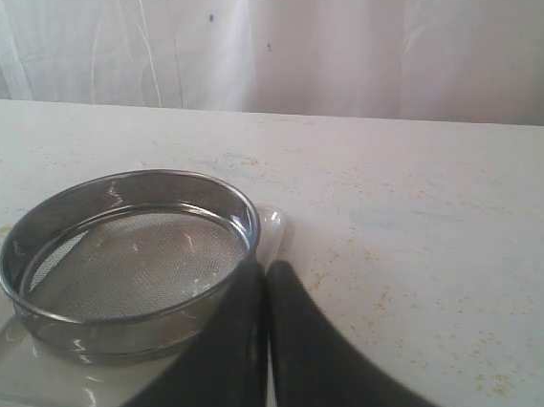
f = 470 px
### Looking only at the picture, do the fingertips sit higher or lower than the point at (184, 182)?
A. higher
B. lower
B

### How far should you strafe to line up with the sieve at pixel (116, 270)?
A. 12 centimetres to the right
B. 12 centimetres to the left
B

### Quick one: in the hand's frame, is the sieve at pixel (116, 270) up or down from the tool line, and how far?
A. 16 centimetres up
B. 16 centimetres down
B

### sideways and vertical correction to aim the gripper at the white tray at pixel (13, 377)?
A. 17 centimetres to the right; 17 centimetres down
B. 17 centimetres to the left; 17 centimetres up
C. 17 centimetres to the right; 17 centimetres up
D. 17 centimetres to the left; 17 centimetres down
D

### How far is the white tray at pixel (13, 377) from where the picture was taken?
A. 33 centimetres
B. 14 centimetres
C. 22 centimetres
A

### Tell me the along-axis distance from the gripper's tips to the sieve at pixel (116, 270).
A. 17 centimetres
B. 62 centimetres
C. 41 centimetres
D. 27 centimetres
D

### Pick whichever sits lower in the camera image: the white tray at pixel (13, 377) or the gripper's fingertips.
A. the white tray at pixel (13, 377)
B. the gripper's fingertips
A

